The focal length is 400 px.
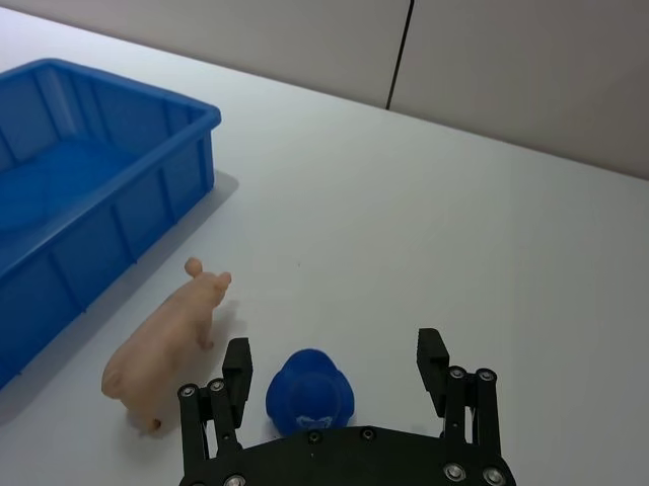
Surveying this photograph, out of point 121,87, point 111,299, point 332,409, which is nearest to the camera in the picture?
point 332,409

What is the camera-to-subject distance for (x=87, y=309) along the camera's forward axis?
255 millimetres

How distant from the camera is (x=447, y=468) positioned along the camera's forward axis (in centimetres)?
10.0

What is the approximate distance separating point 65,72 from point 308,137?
0.23 metres

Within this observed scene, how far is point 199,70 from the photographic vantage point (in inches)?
20.64

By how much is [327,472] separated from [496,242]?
294mm

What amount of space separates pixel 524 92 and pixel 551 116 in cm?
4.2

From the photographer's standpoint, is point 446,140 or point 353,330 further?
point 446,140

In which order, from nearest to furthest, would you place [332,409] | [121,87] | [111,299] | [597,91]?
1. [332,409]
2. [111,299]
3. [121,87]
4. [597,91]

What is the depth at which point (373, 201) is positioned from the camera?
37.0 cm

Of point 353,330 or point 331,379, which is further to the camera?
point 353,330

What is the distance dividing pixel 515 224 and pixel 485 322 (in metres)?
0.13

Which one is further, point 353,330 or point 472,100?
point 472,100

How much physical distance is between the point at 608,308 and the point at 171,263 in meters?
0.33

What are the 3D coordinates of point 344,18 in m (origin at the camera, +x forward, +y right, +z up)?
(0.461, 0.025, 0.261)

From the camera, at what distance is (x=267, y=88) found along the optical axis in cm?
50.8

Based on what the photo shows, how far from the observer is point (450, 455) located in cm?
10.4

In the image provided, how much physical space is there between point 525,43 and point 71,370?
1.612 feet

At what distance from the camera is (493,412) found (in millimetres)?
137

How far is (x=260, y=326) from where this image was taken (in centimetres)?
26.2

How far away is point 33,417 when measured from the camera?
20.7 centimetres

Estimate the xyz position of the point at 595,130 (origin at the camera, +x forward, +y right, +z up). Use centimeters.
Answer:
(44.2, 30.5, 12.7)

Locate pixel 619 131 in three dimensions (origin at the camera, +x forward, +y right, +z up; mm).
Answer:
(434, 325, 124)
